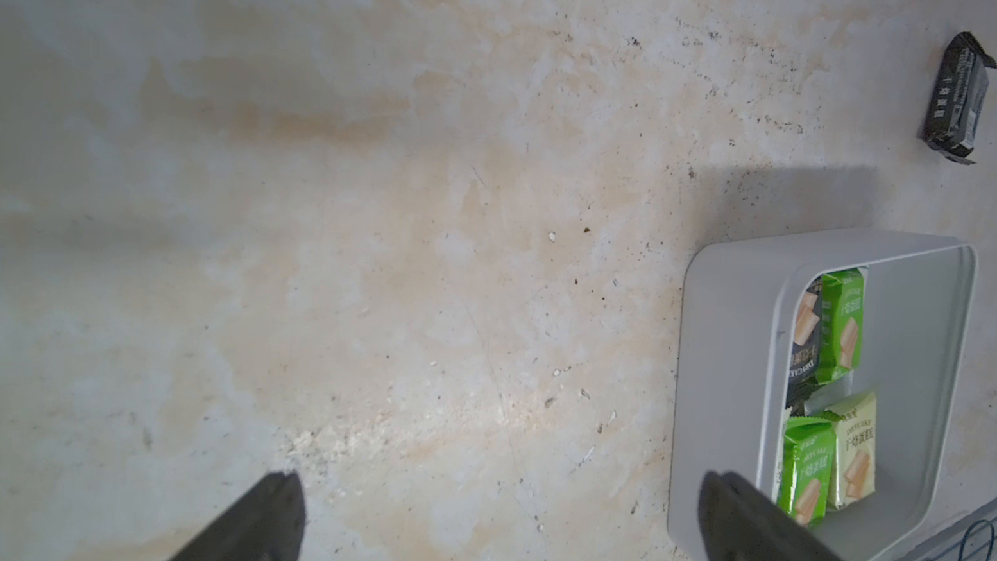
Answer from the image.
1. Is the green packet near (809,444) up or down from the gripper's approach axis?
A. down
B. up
A. down
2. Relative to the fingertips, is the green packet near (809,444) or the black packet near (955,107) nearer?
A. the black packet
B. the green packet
B. the green packet
